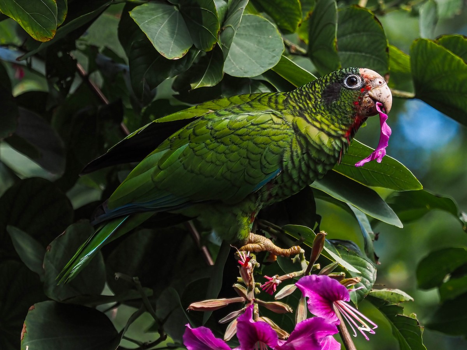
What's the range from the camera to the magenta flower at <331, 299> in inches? 19.8 in
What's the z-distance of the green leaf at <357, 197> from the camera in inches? 24.9 in
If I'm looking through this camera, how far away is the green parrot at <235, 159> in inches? 23.6 in
